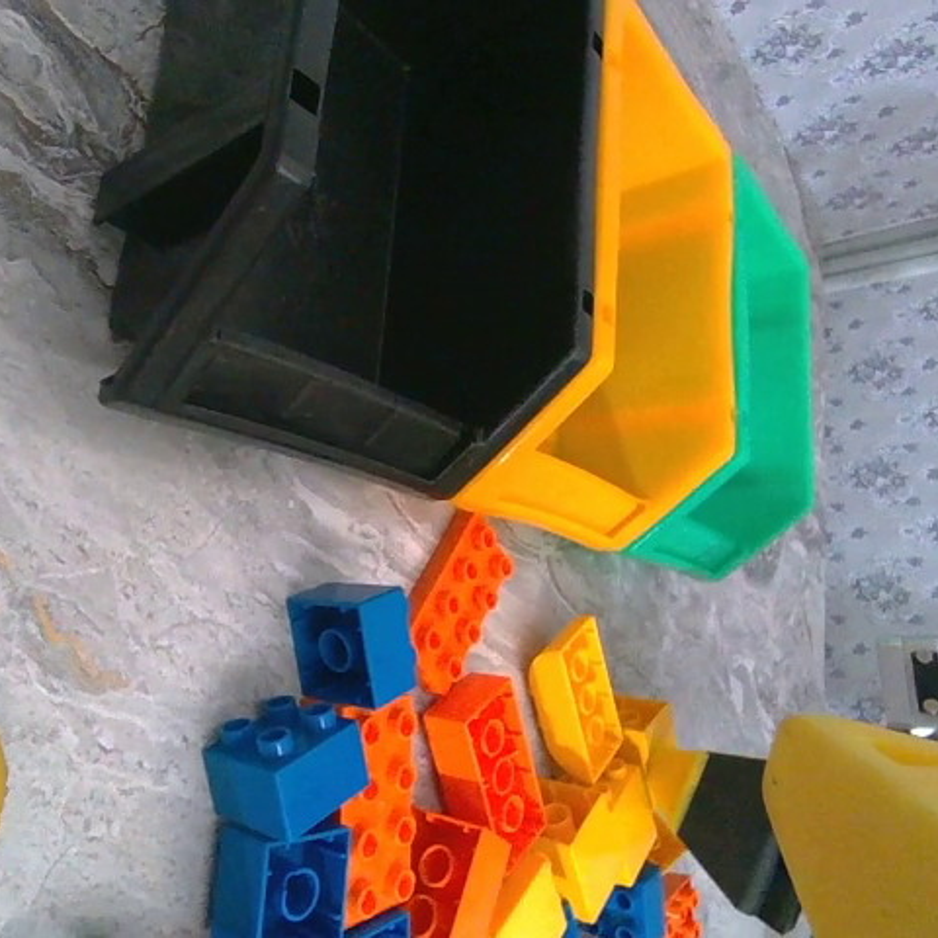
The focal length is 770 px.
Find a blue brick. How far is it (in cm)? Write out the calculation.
Position in the image: (288, 767)
Edge pixels: (215, 804), (359, 729)
Size in pixels = sqrt((359 - 215)^2 + (804 - 729)^2) = 162 px
Real size ≈ 4.4 cm
Depth = focal length * real size / size in pixels = 770 * 4.4 / 162 = 20.9 cm
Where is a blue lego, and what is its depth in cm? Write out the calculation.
Position in the image: (352, 626)
Edge pixels: (296, 654), (408, 637)
Size in pixels = sqrt((408 - 296)^2 + (654 - 637)^2) = 113 px
Real size ≈ 3.6 cm
Depth = focal length * real size / size in pixels = 770 * 3.6 / 113 = 24.5 cm
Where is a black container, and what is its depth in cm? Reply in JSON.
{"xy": [356, 274], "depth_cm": 26.5}
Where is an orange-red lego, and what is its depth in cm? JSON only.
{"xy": [462, 581], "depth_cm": 28.3}
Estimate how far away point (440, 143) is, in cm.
27.5
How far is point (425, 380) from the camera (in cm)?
25.6
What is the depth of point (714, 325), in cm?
32.0
